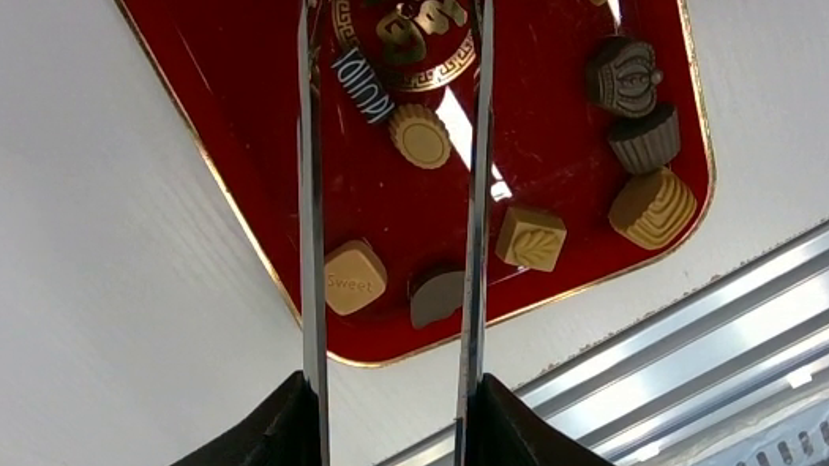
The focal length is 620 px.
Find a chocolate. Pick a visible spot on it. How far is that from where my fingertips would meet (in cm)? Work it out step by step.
Where the fingertips would meet: at (391, 392), depth ≈ 14.9 cm
Chocolate: at (645, 142), depth ≈ 22.3 cm
Ahead = object depth - fingertip depth = 22.3 - 14.9 = 7.4 cm
Right of the fingertips ≈ 9.0 cm
Down from the fingertips ≈ -8.1 cm
Distance = sqrt(ahead^2 + right^2 + down^2) = sqrt(7.4^2 + 9.0^2 + (-8.1)^2) = 14.2 cm
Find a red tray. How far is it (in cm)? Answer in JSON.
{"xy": [209, 0], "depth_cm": 21.1}
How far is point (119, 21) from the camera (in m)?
0.213
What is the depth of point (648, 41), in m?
0.217
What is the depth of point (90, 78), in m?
0.221
